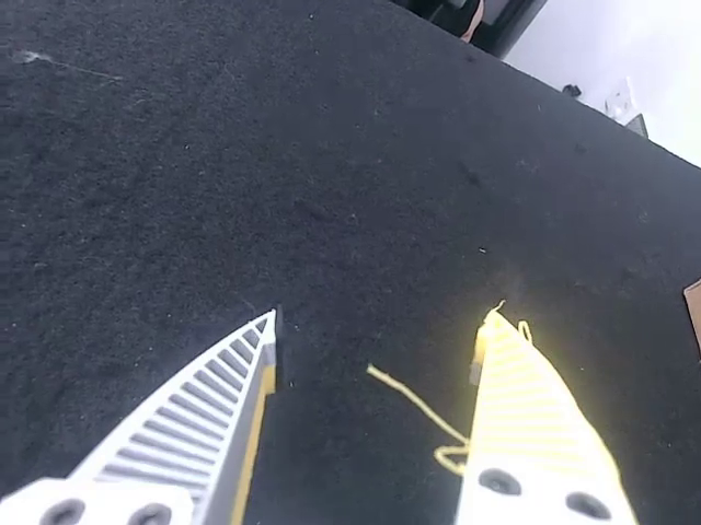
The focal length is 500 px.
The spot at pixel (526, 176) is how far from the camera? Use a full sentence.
The spot at pixel (526, 176) appears at a camera distance of 31.4 cm.
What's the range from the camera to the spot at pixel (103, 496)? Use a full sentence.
The distance between the lens and the spot at pixel (103, 496) is 7.1 cm.
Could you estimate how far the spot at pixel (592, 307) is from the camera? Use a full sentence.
The distance from the camera to the spot at pixel (592, 307) is 26.8 cm.
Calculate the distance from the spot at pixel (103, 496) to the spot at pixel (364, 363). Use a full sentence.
The estimated distance from the spot at pixel (364, 363) to the spot at pixel (103, 496) is 13.6 cm.
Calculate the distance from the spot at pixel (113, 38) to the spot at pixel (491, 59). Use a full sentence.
The segment joining the spot at pixel (113, 38) and the spot at pixel (491, 59) has a length of 27.1 cm.
